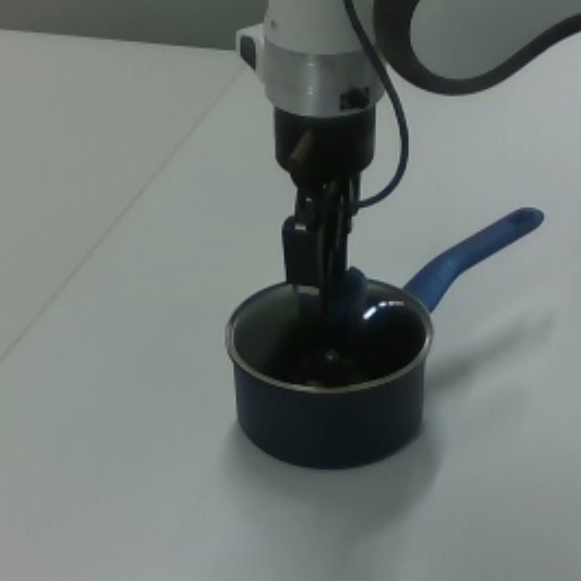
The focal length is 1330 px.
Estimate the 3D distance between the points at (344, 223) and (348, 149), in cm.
10.9
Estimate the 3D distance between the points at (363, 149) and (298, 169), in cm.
4.9
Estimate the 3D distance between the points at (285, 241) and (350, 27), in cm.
16.2
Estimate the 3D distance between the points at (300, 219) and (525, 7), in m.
0.24
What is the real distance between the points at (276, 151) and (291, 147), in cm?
2.2
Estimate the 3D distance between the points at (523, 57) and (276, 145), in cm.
22.2
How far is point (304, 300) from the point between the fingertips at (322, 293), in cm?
4.6
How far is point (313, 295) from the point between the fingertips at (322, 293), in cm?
4.9
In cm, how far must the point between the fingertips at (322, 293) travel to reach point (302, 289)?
5.2
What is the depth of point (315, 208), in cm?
97.6
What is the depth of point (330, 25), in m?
0.89
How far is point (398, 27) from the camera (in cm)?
80.0
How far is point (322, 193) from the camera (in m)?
0.97
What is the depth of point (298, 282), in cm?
99.5
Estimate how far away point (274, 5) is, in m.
0.90
